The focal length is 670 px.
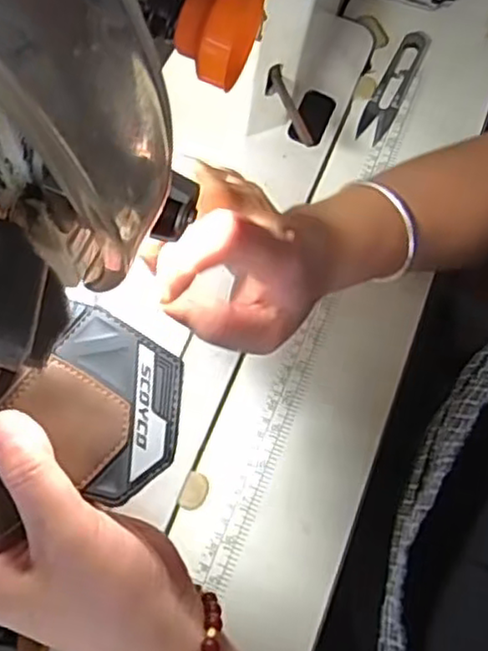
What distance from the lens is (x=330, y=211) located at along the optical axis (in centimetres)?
38.0

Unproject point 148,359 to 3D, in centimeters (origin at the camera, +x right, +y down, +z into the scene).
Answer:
(-4.1, 1.3, 29.2)

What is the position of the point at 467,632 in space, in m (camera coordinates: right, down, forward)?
(0.091, 0.122, 0.287)

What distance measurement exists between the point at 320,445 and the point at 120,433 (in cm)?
21.8

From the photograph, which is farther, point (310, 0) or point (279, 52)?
point (279, 52)

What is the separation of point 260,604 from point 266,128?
34.6 cm

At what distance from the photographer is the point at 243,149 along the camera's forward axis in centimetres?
55.6

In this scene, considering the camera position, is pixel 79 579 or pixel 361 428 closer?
pixel 79 579

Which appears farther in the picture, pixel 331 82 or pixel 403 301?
pixel 331 82

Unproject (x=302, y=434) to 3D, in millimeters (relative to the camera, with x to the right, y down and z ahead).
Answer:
(41, 73, 475)

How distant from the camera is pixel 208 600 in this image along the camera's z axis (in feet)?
1.051

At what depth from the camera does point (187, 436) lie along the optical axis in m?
0.470

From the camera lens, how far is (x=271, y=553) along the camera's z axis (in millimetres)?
448

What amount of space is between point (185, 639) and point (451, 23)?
53.4 cm

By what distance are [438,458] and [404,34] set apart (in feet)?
1.345

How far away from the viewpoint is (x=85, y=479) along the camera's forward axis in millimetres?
285

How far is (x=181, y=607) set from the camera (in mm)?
296

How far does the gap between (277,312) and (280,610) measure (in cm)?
21.3

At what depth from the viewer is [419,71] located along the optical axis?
55.5 cm

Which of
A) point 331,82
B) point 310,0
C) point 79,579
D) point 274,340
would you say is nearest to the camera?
point 79,579

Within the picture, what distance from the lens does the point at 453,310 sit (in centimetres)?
59.7

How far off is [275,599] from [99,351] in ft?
0.745

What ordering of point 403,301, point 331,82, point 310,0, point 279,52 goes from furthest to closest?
point 331,82 > point 403,301 > point 279,52 > point 310,0
